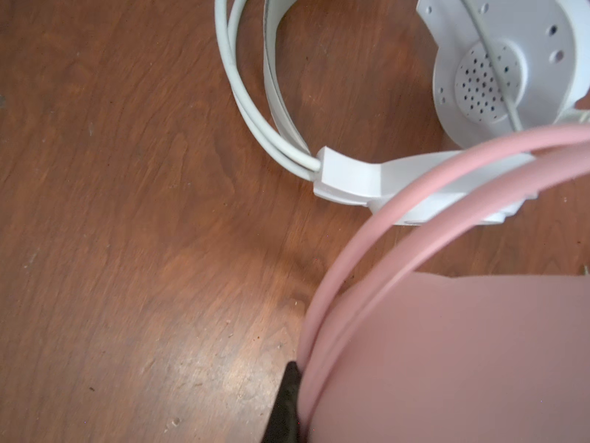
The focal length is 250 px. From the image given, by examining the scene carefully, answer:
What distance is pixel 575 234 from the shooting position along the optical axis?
0.275 m

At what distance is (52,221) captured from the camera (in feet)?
0.511

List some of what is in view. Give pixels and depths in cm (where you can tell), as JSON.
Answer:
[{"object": "pink headband", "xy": [495, 345]}, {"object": "white headphones", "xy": [514, 65], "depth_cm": 15.1}]

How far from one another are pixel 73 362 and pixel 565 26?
33.4 cm

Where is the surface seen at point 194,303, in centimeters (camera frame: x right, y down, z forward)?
(-7.0, 5.4, 17.5)

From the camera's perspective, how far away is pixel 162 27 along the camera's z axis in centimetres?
16.8

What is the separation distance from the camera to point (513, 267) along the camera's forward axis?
25.1 cm

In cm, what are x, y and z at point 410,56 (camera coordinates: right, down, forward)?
(10.1, -13.3, 21.4)

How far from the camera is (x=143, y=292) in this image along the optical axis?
0.550ft

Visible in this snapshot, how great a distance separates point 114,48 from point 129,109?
0.035m

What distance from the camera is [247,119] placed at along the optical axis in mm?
167

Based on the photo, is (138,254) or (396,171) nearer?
(396,171)

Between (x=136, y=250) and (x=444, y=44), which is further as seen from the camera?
(x=444, y=44)

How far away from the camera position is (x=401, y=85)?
213 millimetres

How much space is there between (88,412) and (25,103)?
7.05 inches

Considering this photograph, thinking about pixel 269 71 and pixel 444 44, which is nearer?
pixel 269 71

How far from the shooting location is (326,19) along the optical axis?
0.195 metres

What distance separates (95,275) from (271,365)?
0.434 feet
